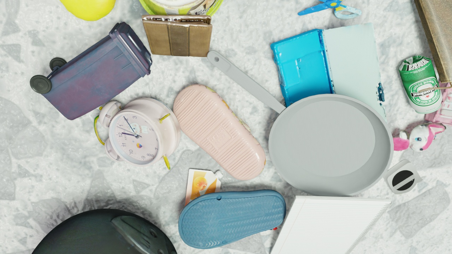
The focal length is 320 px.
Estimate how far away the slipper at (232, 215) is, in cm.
63.0
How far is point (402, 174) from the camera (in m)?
0.670
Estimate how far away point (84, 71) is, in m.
0.472
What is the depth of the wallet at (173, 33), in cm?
50.3
